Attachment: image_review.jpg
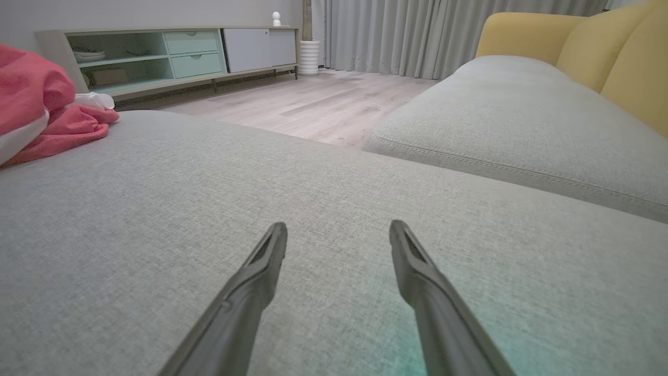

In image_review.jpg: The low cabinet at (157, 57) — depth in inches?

64.9 inches.

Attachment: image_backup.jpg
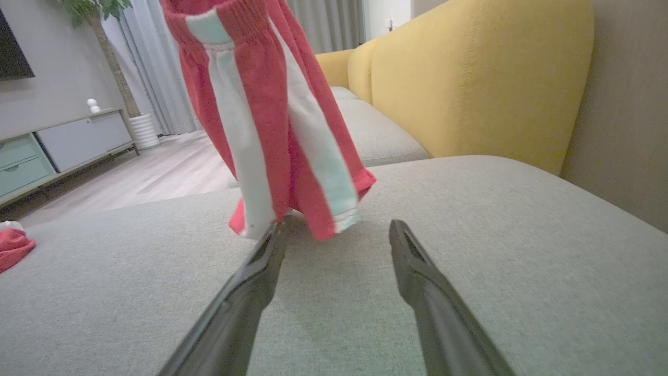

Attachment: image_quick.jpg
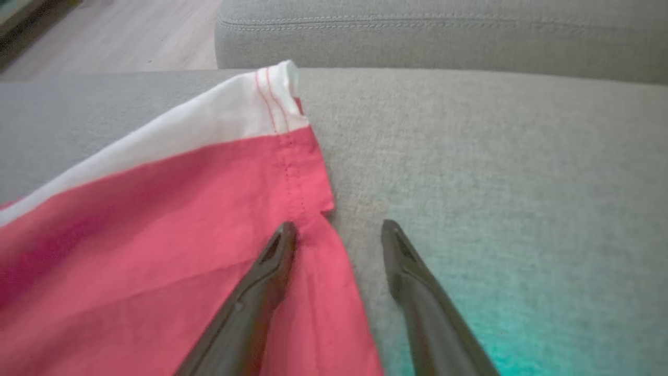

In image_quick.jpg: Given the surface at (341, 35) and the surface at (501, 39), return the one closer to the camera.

The surface at (501, 39) is nearer the lens.

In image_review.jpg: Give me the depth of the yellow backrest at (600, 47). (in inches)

42.0 inches from the camera.

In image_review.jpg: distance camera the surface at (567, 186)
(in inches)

Looks like 13.0 inches.

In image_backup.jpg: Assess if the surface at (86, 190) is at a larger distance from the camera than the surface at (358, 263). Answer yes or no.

Yes

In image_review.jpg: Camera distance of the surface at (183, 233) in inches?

Approximately 5.8 inches.

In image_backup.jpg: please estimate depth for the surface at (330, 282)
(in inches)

About 9.2 inches.

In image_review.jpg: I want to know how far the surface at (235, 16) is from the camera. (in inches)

92.8 inches, roughly.

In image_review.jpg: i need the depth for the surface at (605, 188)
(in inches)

12.3 inches or so.

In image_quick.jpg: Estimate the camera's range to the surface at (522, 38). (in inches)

About 8.6 inches from the camera.

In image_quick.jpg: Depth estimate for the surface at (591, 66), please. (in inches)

Around 8.3 inches.

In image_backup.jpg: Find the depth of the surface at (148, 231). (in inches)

About 14.1 inches.

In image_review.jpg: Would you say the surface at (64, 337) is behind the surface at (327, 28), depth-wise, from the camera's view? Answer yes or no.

No

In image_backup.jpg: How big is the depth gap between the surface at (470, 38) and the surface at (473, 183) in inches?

It's 5.6 inches deeper.

